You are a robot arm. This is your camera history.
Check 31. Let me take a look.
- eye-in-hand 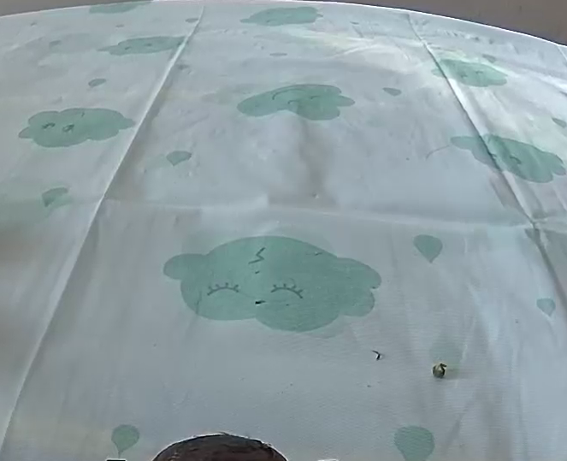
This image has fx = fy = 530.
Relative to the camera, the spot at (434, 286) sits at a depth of eighteen centimetres.
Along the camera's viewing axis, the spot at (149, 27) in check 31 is forty centimetres out.
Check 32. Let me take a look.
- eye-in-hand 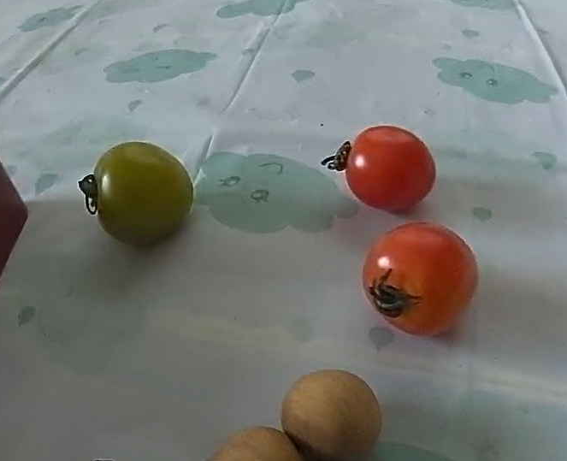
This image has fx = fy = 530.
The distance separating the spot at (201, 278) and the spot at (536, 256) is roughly twelve centimetres.
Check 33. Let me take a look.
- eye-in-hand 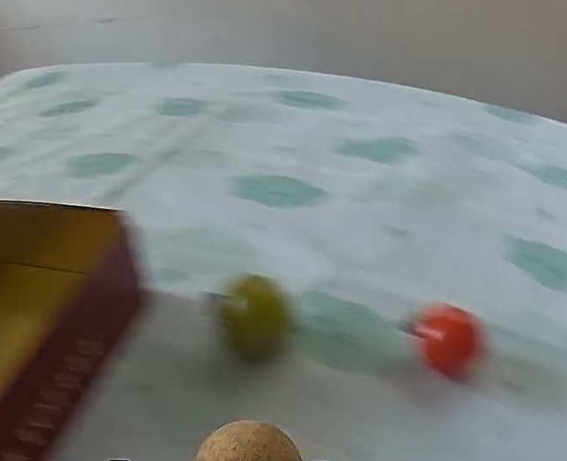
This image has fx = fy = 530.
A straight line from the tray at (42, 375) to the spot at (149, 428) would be five centimetres long.
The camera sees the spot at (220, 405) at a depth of twenty-one centimetres.
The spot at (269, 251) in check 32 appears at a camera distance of eighteen centimetres.
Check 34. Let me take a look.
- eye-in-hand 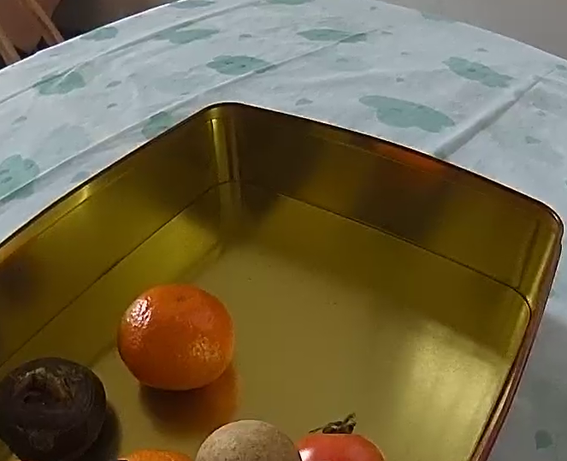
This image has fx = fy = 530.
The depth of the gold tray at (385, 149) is twenty-three centimetres.
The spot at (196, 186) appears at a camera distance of twenty-seven centimetres.
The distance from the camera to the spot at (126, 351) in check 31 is fifteen centimetres.
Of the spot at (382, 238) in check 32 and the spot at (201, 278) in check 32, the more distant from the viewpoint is the spot at (201, 278) in check 32.
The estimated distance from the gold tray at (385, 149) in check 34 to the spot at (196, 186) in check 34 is ten centimetres.
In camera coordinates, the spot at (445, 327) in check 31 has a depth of seventeen centimetres.
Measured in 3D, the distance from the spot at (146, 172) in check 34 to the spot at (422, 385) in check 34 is fifteen centimetres.
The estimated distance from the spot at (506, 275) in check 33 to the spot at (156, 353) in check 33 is twenty centimetres.
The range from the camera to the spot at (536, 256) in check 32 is seventeen centimetres.
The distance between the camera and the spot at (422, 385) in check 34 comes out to nineteen centimetres.
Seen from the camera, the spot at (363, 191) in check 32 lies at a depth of eighteen centimetres.
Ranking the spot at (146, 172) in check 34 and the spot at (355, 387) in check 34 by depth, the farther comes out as the spot at (146, 172) in check 34.
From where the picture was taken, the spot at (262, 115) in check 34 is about twenty-five centimetres away.
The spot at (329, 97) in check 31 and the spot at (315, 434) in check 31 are twenty-one centimetres apart.
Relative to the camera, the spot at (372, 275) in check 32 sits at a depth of fourteen centimetres.
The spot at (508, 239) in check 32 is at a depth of eighteen centimetres.
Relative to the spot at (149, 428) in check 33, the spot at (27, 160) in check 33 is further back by twenty-four centimetres.
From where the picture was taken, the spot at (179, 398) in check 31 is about fourteen centimetres away.
